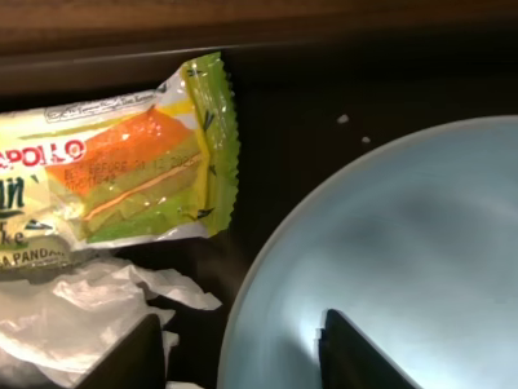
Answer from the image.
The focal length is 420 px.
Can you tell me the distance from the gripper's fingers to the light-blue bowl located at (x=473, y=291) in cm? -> 7.4
